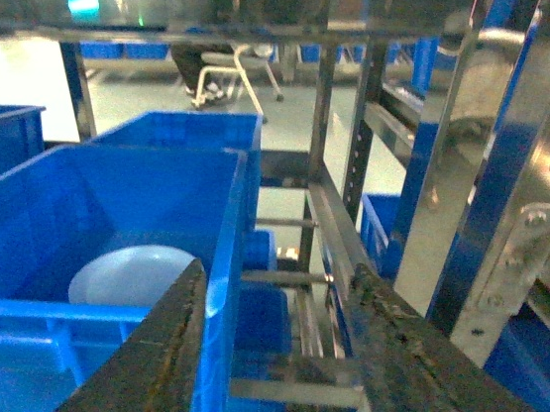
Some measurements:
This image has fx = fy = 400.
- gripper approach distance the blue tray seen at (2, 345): 98 mm.
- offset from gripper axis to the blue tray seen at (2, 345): Left by 173 mm and down by 161 mm.
